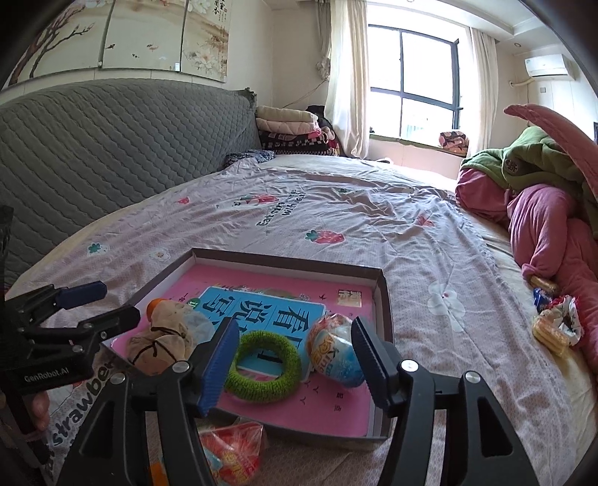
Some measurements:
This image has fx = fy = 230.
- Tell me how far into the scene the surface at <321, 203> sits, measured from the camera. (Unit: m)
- Somewhere near 0.607 m.
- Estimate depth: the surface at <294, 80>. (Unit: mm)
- 2113 mm, roughly.
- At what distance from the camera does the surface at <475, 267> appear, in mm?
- That's 336 mm.
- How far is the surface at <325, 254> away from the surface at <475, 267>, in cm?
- About 29.3 cm, straight-line.
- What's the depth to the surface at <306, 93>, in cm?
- It's about 217.6 cm away.
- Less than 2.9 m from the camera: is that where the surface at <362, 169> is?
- yes
